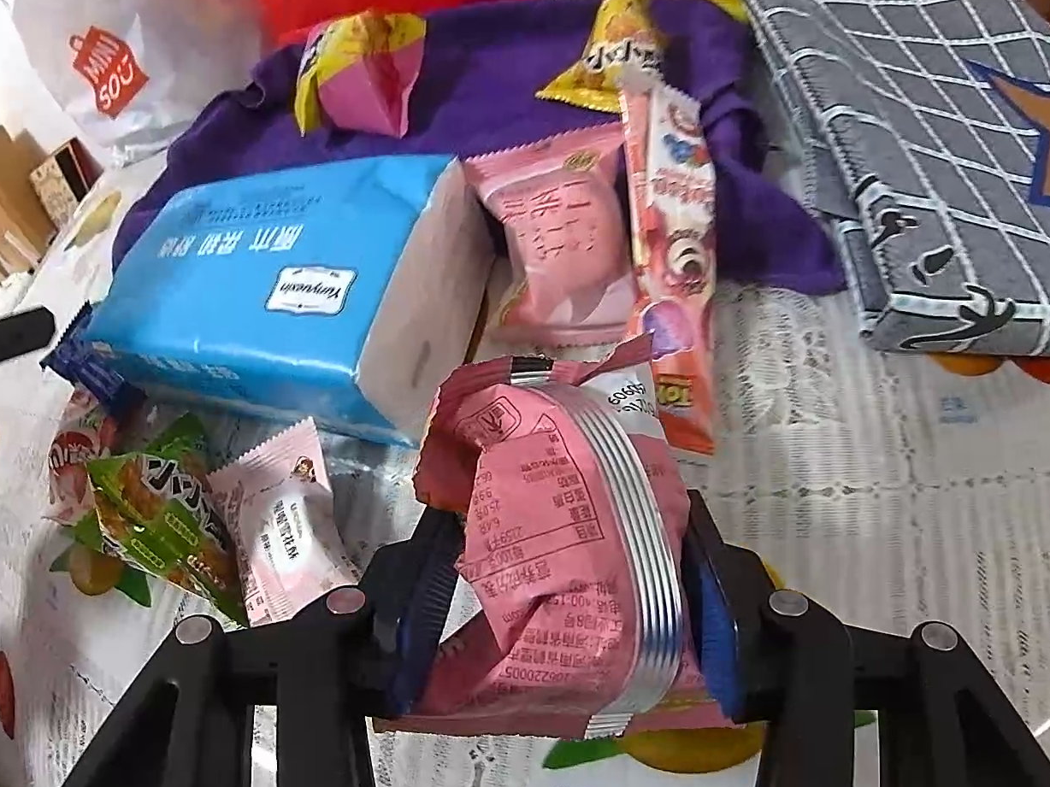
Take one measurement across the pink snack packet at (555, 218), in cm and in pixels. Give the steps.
Physical size: about 6.7 cm
Endpoints: (541, 141), (579, 344)
Apparent size = sqrt((579 - 541)^2 + (344 - 141)^2) = 207 px
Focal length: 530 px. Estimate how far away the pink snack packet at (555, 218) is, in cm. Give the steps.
Depth = focal length * physical size / apparent size = 530 * 6.7 / 207 = 17.2 cm
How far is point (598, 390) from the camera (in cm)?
11.3
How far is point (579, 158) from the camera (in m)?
0.154
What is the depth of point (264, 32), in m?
0.338
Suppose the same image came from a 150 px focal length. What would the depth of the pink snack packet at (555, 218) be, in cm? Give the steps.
Depth = focal length * physical size / apparent size = 150 * 6.7 / 207 = 4.9 cm
